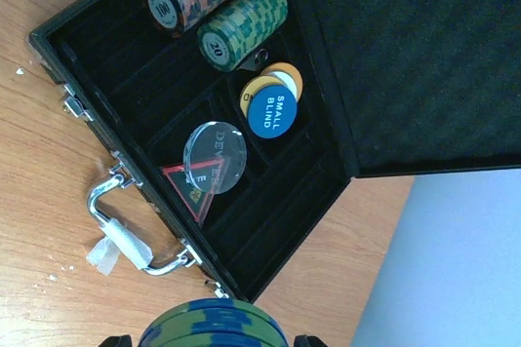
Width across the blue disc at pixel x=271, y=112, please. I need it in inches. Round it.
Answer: roughly 2 in
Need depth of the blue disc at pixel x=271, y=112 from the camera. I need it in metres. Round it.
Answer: roughly 0.35 m
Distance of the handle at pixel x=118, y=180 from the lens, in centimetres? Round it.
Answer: roughly 27 cm
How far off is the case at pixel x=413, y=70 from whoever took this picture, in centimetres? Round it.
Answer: roughly 34 cm
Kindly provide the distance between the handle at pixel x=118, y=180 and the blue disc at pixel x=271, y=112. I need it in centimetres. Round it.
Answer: roughly 16 cm
